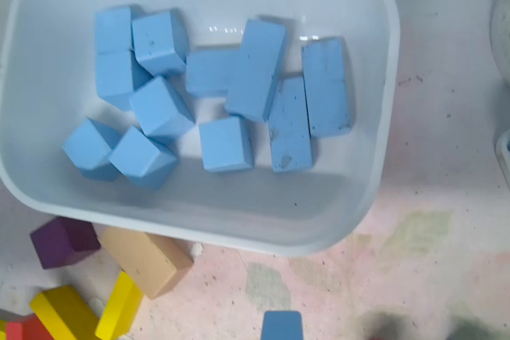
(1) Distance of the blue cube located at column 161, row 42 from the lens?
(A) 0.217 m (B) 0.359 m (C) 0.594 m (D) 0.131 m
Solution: (A)
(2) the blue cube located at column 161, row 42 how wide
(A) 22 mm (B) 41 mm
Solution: (B)
